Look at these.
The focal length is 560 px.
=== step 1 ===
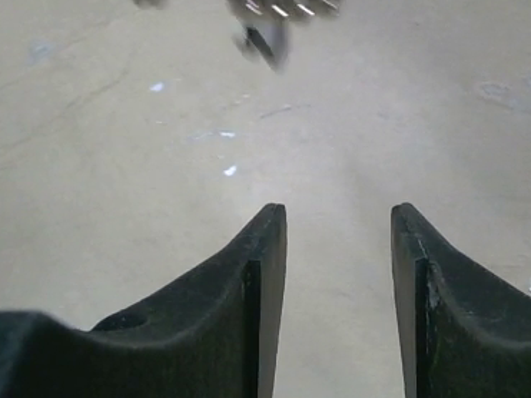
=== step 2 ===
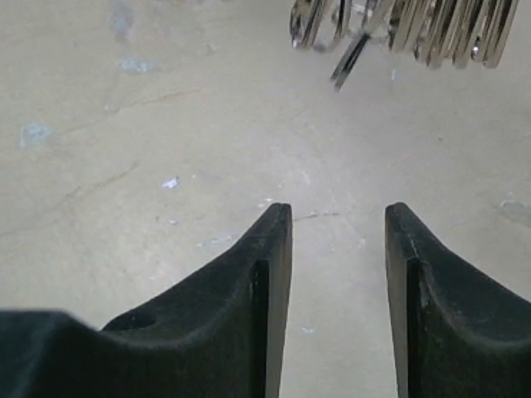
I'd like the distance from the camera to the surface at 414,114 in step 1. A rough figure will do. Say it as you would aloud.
three hundred one millimetres
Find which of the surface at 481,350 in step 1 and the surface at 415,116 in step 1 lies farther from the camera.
the surface at 415,116 in step 1
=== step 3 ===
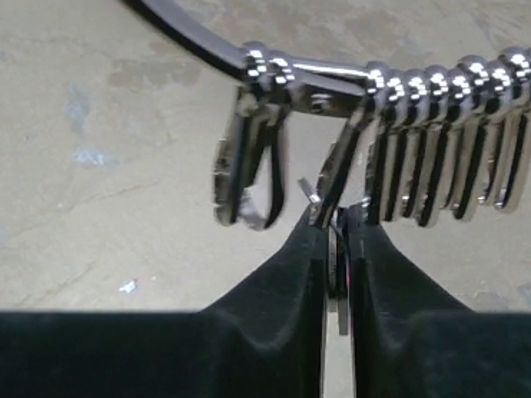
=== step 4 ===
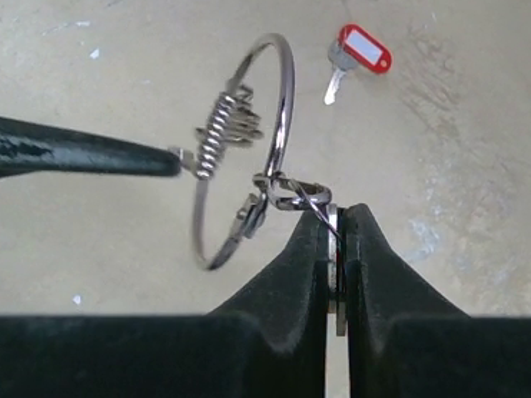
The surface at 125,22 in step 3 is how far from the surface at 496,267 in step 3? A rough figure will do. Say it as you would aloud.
three hundred millimetres
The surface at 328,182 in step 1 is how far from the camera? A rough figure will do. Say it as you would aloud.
three hundred millimetres
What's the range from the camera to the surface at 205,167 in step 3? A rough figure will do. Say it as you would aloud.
three hundred forty-three millimetres
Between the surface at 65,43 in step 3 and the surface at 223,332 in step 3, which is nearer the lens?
the surface at 223,332 in step 3
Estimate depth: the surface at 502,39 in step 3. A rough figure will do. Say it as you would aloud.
four hundred four millimetres
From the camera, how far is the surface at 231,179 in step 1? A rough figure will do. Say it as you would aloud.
three hundred twelve millimetres
